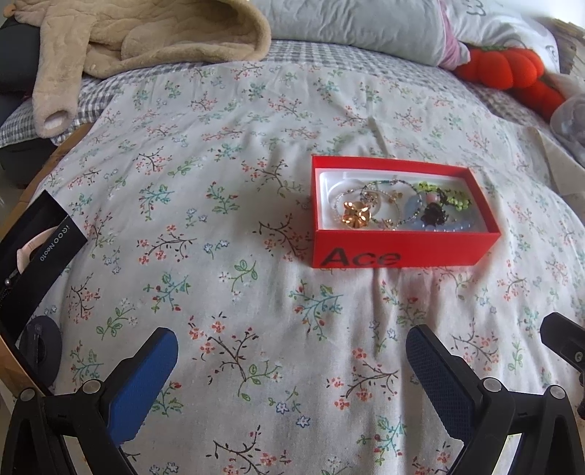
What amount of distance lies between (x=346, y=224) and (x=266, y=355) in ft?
0.404

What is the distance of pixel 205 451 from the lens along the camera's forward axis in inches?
5.45

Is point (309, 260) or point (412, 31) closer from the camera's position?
point (309, 260)

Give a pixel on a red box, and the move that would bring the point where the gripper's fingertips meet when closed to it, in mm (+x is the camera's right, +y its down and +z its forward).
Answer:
(401, 251), offset (90, -30, 78)

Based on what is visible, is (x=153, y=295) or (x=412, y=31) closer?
(x=153, y=295)

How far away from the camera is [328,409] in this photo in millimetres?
167

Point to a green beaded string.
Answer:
(447,193)

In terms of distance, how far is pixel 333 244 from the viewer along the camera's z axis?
20.1cm

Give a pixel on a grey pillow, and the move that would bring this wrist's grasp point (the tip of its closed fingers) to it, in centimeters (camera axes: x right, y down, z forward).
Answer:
(359,26), offset (17.7, -61.9, 38.5)

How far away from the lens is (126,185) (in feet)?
0.888

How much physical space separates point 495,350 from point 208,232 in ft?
0.974

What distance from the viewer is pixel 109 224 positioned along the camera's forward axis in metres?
0.239

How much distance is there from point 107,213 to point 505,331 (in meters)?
0.436

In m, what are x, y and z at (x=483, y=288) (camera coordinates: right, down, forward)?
(0.192, 0.044, 0.215)

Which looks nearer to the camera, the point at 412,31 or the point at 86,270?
the point at 86,270

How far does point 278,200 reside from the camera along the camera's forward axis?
0.283 meters

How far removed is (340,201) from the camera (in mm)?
230

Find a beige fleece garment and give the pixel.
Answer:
(138,37)

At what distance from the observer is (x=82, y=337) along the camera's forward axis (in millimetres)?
172

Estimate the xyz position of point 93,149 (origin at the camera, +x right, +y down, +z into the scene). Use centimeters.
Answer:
(-33.1, -15.8, 32.7)

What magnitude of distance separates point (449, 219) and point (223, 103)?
0.401m
